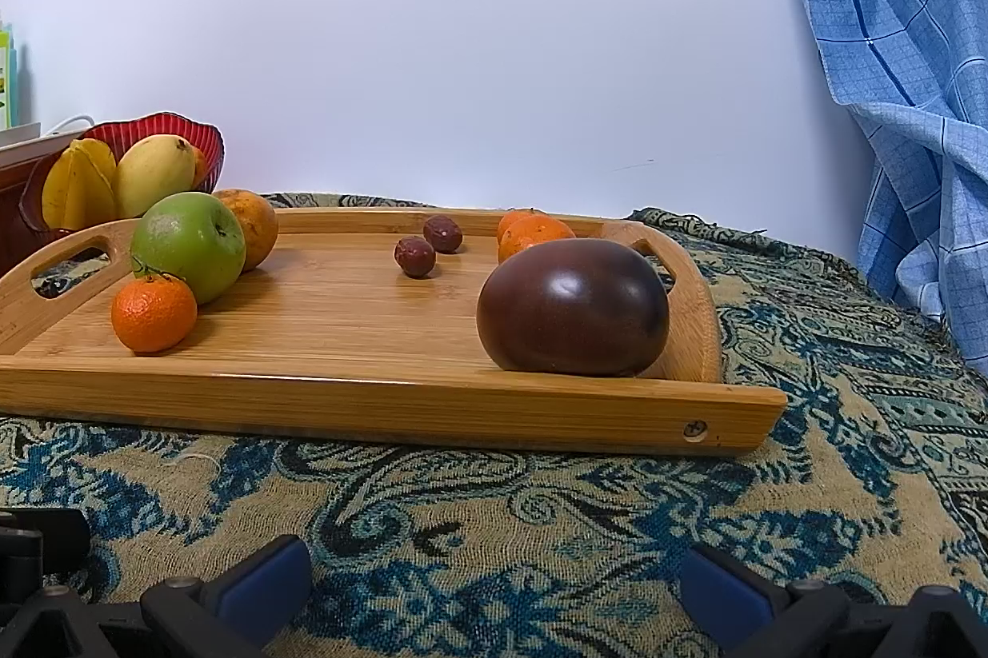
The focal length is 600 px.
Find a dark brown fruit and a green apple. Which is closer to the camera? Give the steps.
Dark brown fruit: pixel (569, 305), depth ≈ 18.2 cm
Green apple: pixel (186, 236), depth ≈ 24.0 cm
Comparison: 18.2 < 24.0
Closer to the camera: dark brown fruit
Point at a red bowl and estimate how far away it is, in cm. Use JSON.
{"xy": [120, 135], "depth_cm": 52.9}
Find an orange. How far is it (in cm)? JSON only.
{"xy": [155, 312], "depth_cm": 21.9}
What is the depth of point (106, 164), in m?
0.406
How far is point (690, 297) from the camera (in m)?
0.239
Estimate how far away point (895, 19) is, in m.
0.482
